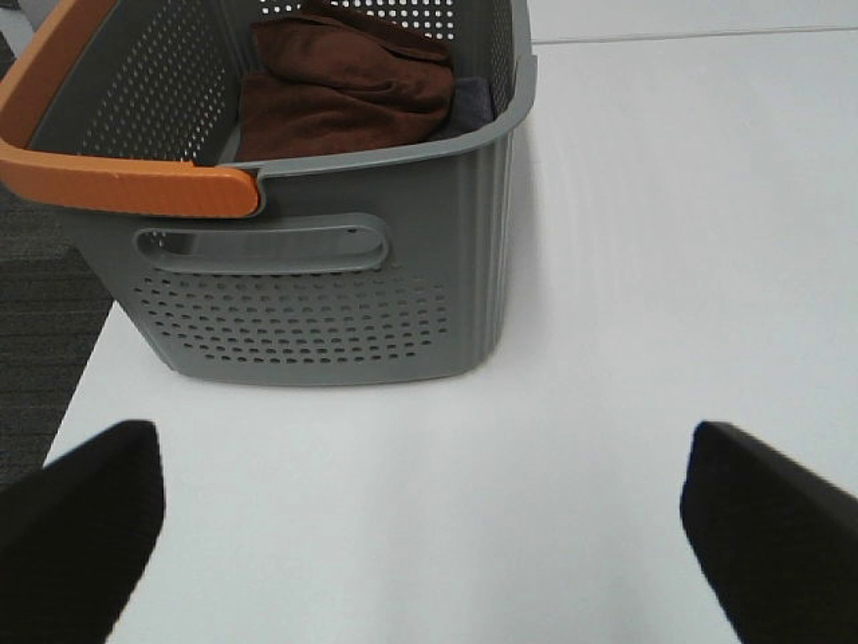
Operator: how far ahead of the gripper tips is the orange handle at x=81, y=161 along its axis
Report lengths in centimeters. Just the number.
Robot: 18.2
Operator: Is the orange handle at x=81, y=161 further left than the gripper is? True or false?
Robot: True.
